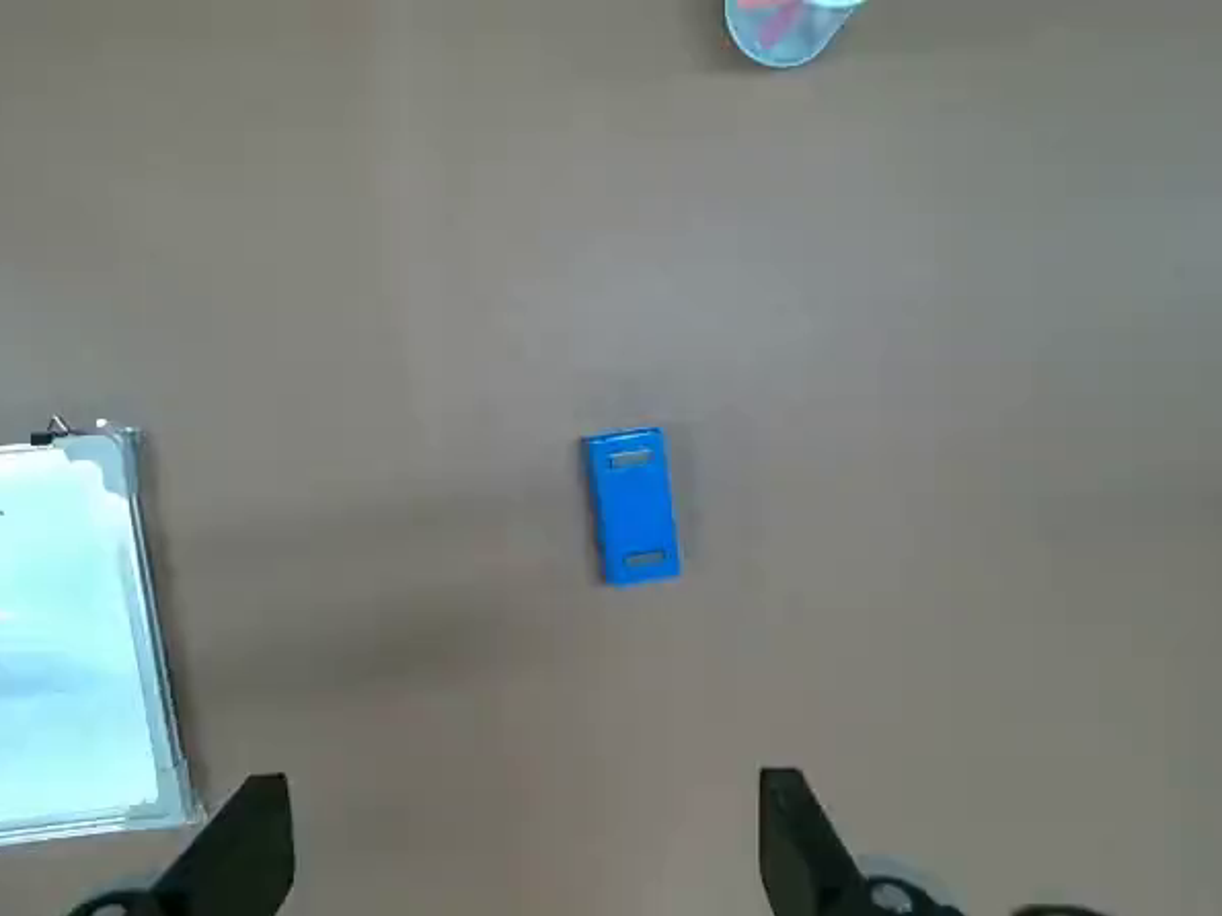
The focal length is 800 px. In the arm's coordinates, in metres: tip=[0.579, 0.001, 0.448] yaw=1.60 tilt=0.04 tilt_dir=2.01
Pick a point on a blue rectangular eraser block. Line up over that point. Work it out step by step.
Blue rectangular eraser block: at (625, 461)
Spot straight below the gripper: (542, 512)
Offset right in the picture ≈ 0.058 m
Offset up in the picture ≈ 0.039 m
Picture right, in the arm's axes = (cos(yaw), sin(yaw)) = (cos(1.60), sin(1.60)) = (-0.029, 1.000)
Picture up, in the arm's axes = (-sin(yaw), cos(yaw)) = (-1.000, -0.029)
Move = offset right × picture right + offset up × picture up = 0.058 × (-0.029, 1.000) + 0.039 × (-1.000, -0.029) = (-0.041, 0.057) m
New position = tip + move = (0.579, 0.001) + (-0.041, 0.057) = (0.538, 0.058) m
Length of the move = √((-0.041)² + 0.057²) = 0.070 m
Already lined up (within 0.02 m)? 0.070 ≥ 0.02, so no
